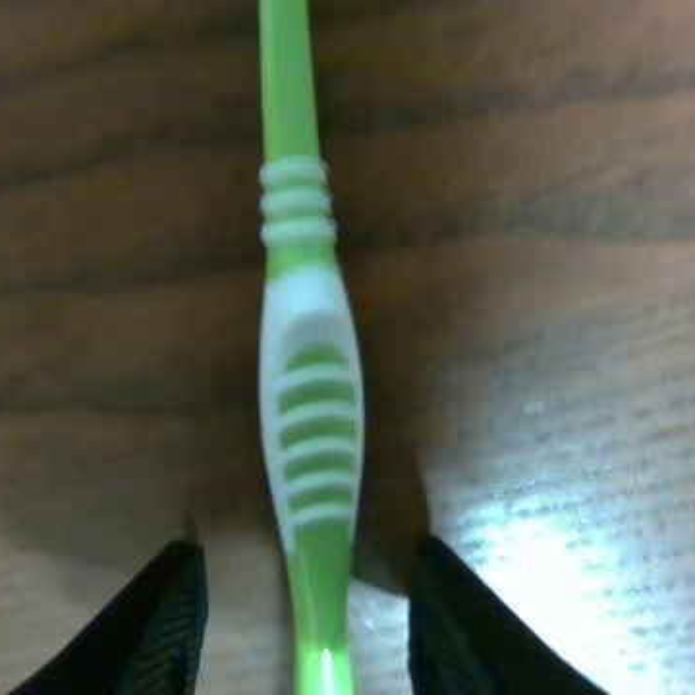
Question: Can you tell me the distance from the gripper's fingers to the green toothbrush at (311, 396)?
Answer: 3.2 centimeters

